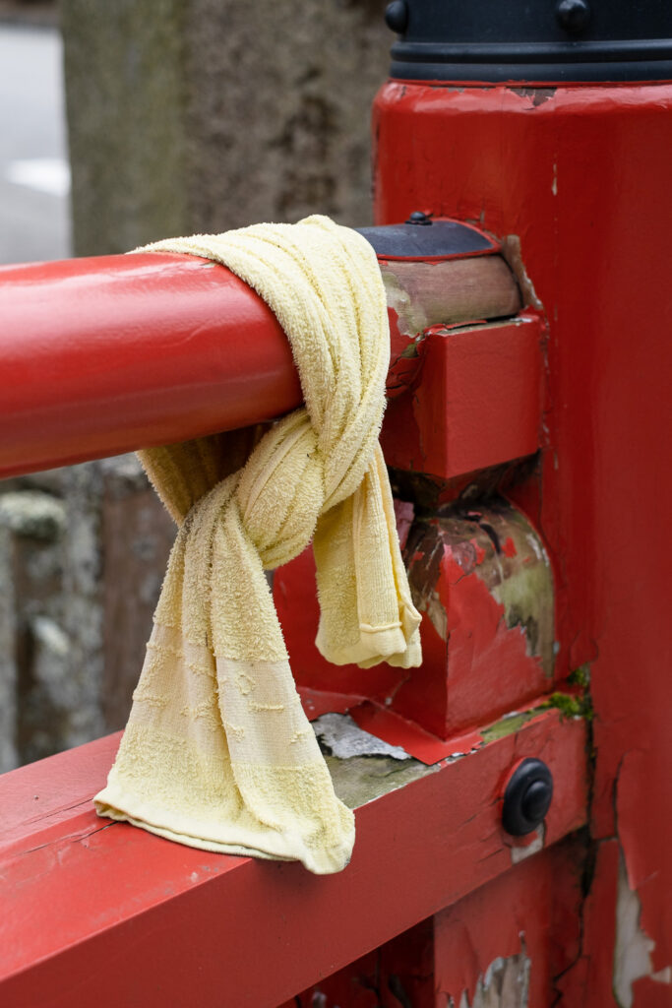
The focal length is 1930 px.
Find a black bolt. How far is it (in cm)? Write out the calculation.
Location: (527, 797)
Edges: (515, 836), (539, 759)
Apparent span = sqrt((539 - 515)**2 + (836 - 759)**2) = 81 px
True span ~ 5.5 cm
Distance from the camera = focal length * true span / apparent span = 1930 * 5.5 / 81 = 131.0 cm
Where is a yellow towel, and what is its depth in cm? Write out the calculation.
Location: (261, 519)
Edges: (220, 847), (332, 221)
Apparent span = sqrt((332 - 220)**2 + (847 - 221)**2) = 636 px
True span ~ 38.2 cm
Distance from the camera = focal length * true span / apparent span = 1930 * 38.2 / 636 = 115.9 cm
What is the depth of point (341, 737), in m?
1.283
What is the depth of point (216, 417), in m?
1.124
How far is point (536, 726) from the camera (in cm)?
132.8
